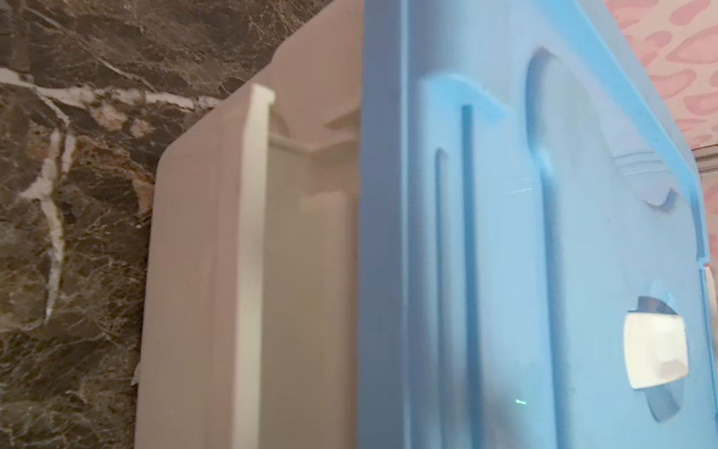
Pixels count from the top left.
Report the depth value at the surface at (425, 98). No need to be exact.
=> 0.10 m
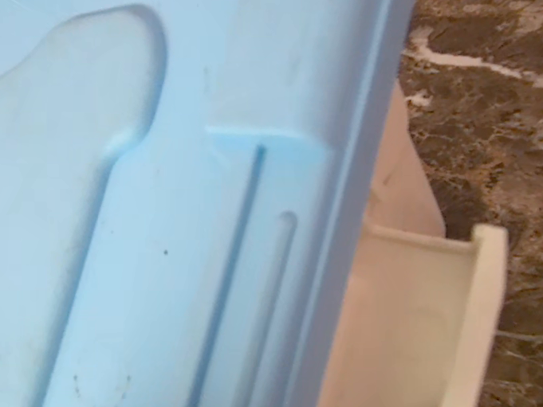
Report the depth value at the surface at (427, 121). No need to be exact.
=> 0.29 m
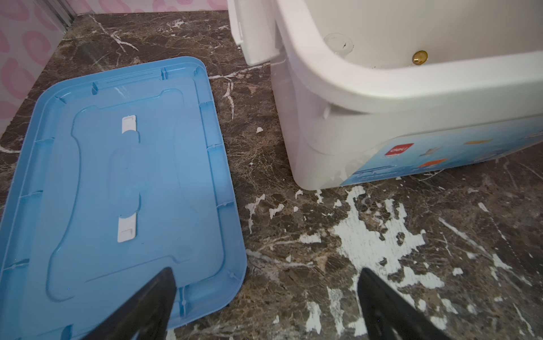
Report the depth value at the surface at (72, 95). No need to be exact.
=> 0.29 m
